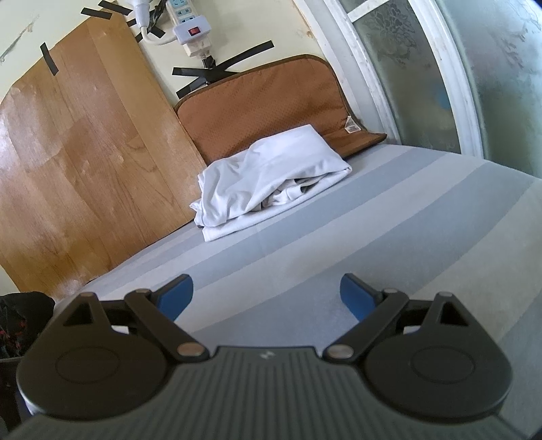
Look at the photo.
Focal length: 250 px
depth of the spot at (160, 87) ... 44 cm
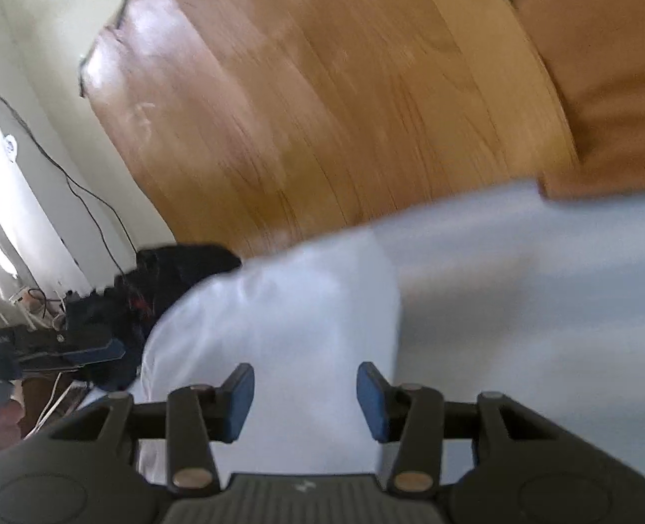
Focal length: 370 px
depth of the spot at (559, 417) ... 14 cm
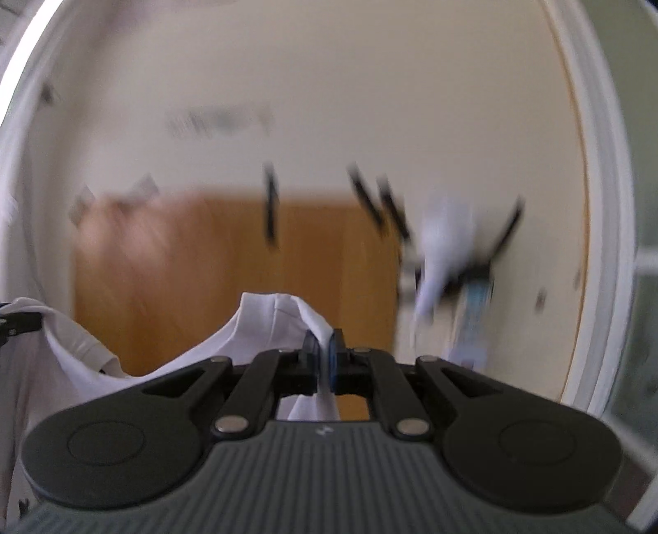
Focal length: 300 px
depth of the spot at (154, 238) ... 55 cm
